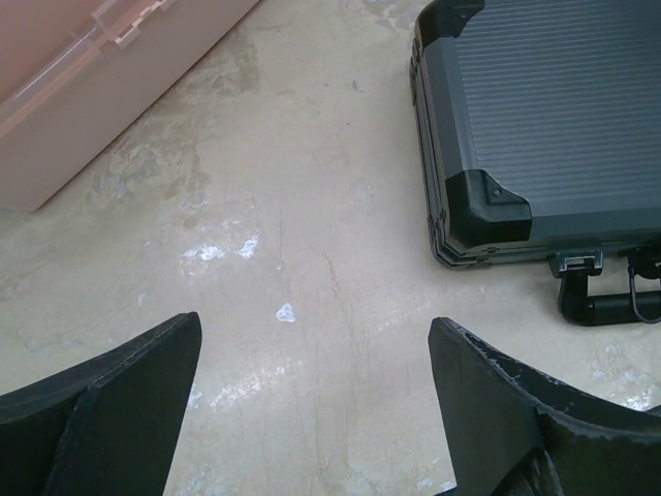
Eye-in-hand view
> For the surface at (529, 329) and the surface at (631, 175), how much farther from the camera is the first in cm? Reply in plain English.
I'd say 7.9 cm.
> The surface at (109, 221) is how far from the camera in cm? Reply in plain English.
Somewhere near 42.8 cm.
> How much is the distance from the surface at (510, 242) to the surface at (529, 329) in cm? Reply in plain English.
About 11.8 cm, straight-line.
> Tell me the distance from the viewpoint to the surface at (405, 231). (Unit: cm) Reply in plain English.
40.7 cm or so.
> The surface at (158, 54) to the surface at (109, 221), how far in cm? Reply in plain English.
My estimate is 16.2 cm.
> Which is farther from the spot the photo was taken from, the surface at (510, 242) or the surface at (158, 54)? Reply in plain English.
The surface at (158, 54), I'd say.
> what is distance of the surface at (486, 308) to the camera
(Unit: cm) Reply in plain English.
About 38.6 cm from the camera.
